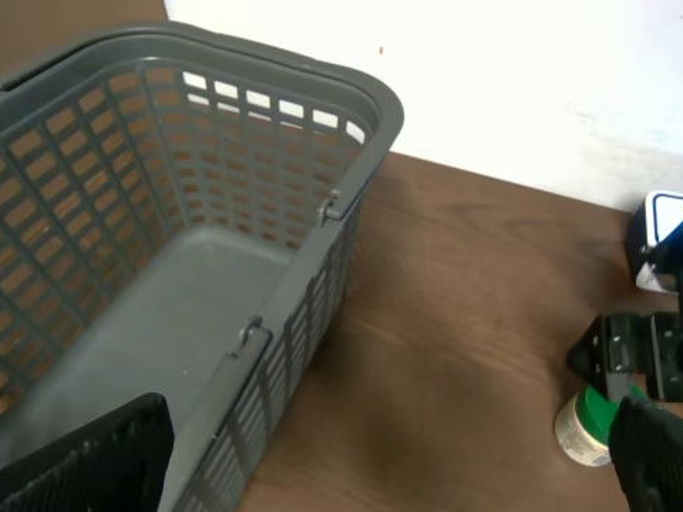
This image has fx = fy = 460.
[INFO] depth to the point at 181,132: 0.52 metres
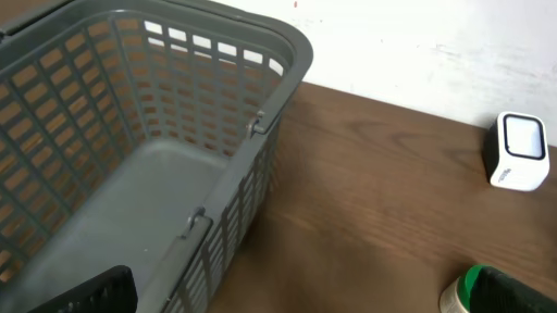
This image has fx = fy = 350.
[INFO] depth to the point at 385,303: 0.48 metres
